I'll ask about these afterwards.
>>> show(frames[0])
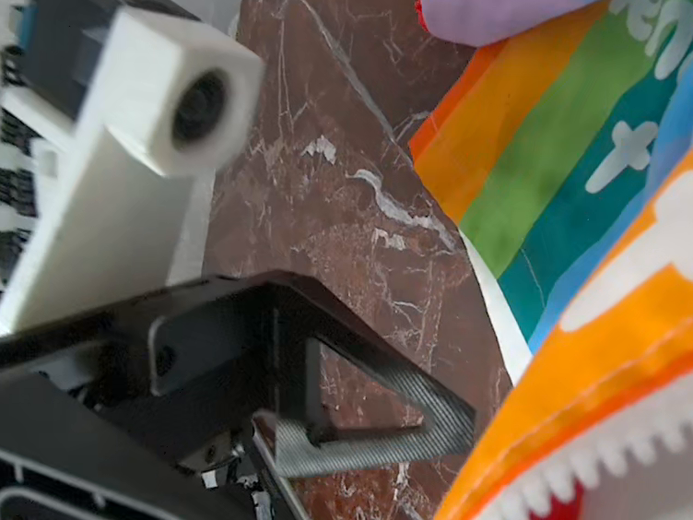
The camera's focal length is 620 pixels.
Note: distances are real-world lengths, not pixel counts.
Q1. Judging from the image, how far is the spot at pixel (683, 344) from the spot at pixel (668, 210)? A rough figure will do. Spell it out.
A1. Twenty-one millimetres

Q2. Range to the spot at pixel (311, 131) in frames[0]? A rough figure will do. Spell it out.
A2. Four hundred seventy-six millimetres

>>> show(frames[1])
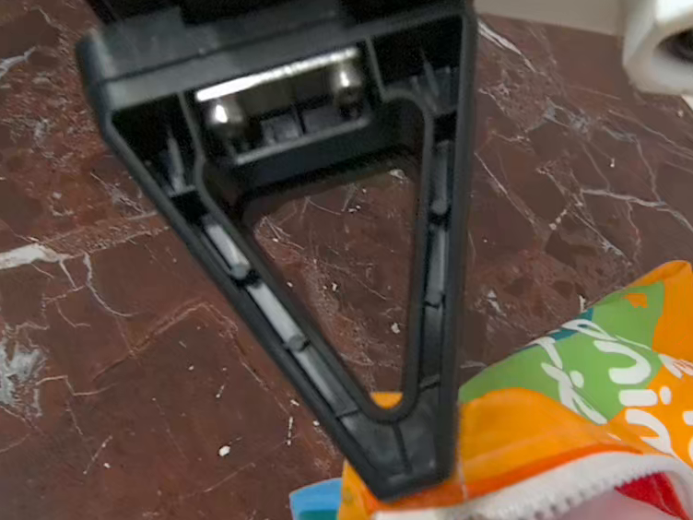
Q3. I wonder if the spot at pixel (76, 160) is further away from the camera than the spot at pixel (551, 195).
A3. Nope

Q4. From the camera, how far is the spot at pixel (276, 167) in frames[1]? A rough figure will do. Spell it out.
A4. One hundred eighteen millimetres

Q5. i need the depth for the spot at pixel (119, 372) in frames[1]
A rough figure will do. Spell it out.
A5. Three hundred eleven millimetres

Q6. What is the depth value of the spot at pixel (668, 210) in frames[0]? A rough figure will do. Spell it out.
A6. Eighty-one millimetres

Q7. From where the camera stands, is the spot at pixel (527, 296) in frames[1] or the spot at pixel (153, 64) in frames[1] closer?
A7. The spot at pixel (153, 64) in frames[1]

